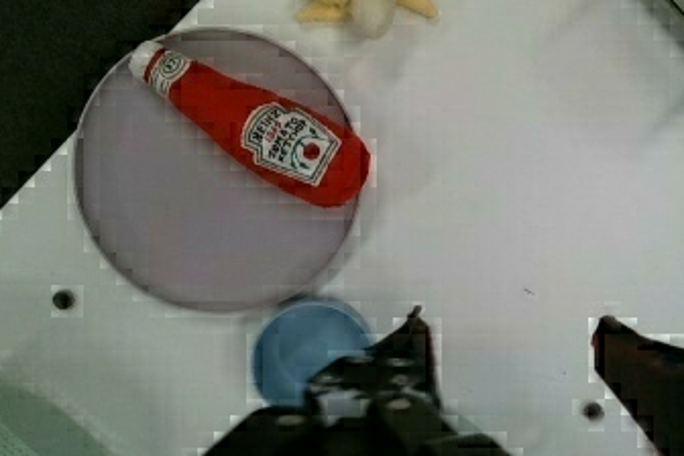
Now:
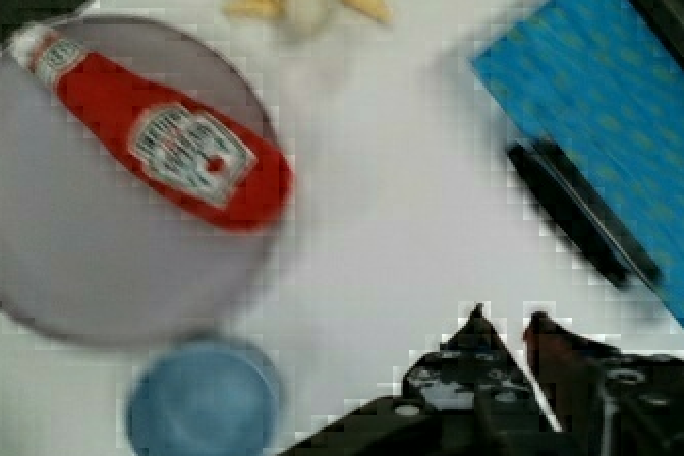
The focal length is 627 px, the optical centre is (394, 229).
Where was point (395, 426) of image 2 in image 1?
on the gripper
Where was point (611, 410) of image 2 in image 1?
on the gripper
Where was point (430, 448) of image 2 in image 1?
on the gripper
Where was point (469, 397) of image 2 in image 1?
on the gripper
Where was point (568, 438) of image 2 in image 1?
on the gripper
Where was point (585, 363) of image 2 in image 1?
on the gripper
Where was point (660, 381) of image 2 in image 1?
on the gripper
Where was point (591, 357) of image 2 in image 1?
on the gripper
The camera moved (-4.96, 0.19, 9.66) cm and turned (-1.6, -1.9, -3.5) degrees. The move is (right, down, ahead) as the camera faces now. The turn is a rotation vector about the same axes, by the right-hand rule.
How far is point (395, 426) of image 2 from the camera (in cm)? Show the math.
In image 1: it moves with the camera, so can't triangulate
Depth ≈ 10.1 cm
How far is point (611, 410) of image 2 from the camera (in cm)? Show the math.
In image 1: it moves with the camera, so can't triangulate
Depth ≈ 11.3 cm
